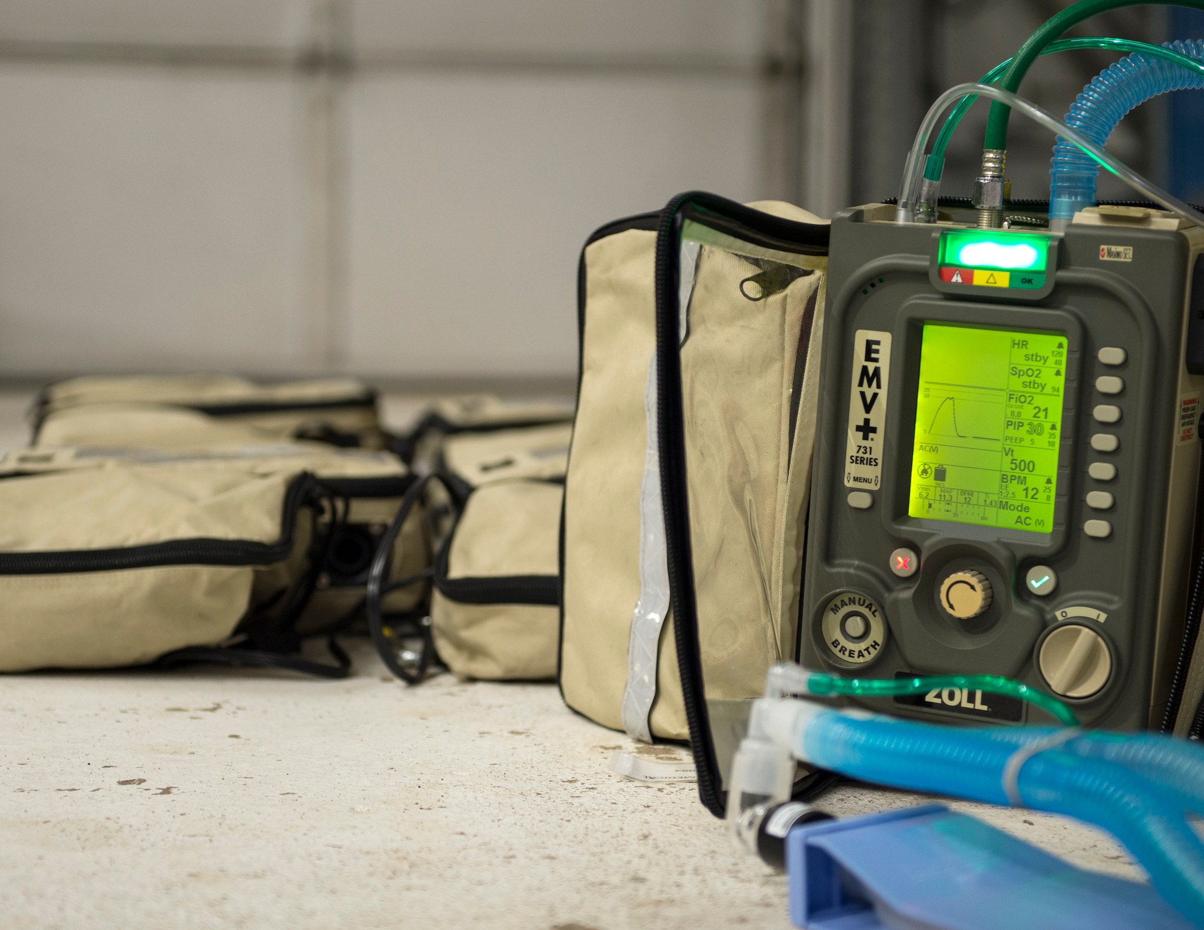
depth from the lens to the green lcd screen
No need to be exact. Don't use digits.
One thousand fifteen millimetres.
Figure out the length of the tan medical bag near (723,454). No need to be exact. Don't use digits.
Three hundred fourteen millimetres.
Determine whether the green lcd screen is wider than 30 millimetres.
Yep.
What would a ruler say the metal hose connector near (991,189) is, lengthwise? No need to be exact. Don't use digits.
Forty-five millimetres.
